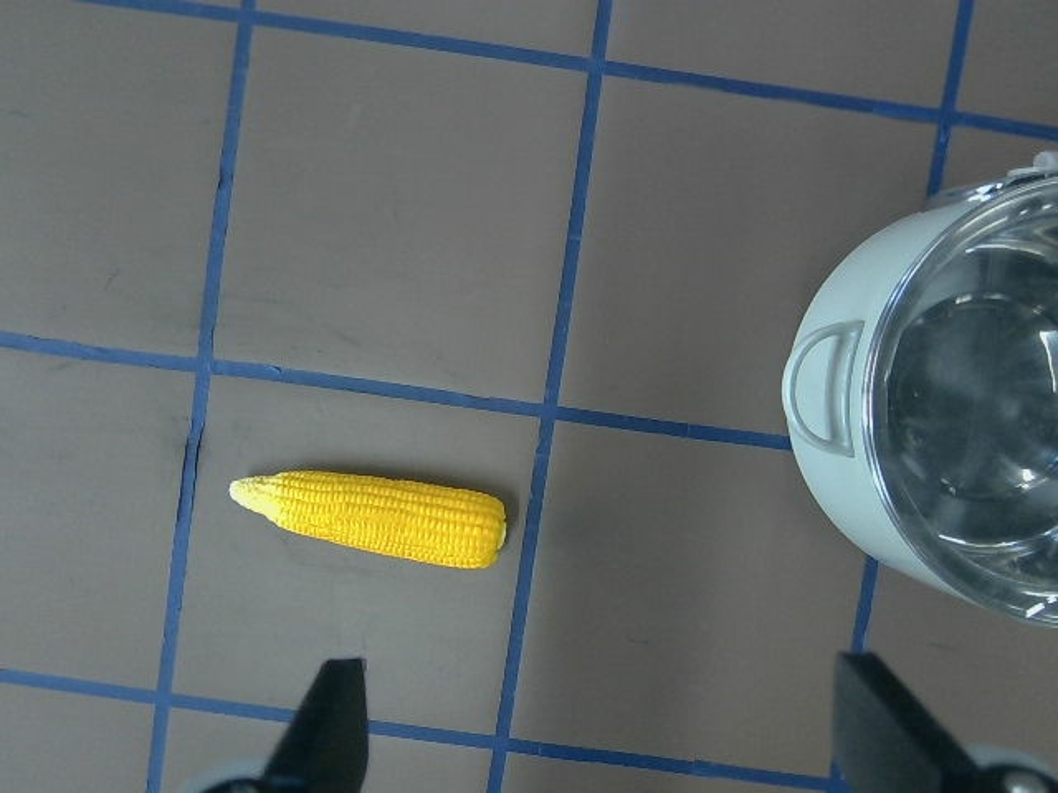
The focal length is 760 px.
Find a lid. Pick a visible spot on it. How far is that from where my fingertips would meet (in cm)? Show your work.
Where the fingertips would meet: pixel (592, 673), depth ≈ 16.0 cm
Lid: pixel (961, 408), depth ≈ 50.0 cm
Ahead = object depth − fingertip depth = 50.0 − 16.0 = 34.0 cm
Right of the fingertips ≈ 26.6 cm
Down from the fingertips ≈ -4.9 cm
Total distance = √(ahead² + right² + down²) = √(34.0² + 26.6² + (-4.9)²) = 43.4 cm
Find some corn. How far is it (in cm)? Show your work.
Location: (417, 521)
Opposite edges: (229, 491), (505, 536)
Apparent size = √((505 − 229)² + (536 − 491)²) = 280 px
Actual size ≈ 18.7 cm
Depth = focal length × actual size / apparent size = 760 × 18.7 / 280 = 50.8 cm
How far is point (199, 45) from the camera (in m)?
0.519
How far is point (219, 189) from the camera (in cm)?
52.3
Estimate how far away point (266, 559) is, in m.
0.535
